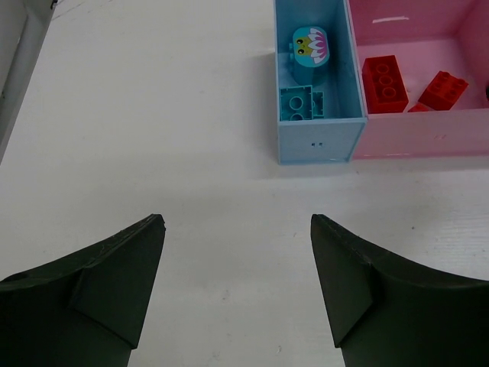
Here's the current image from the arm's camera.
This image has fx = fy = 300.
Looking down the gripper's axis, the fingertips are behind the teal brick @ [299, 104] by 6.6 inches.
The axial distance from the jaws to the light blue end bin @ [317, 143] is 5.0 inches.
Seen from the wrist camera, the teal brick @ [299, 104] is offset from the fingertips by 2.3 inches to the right.
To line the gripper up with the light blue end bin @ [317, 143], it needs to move 2.9 inches to the right.
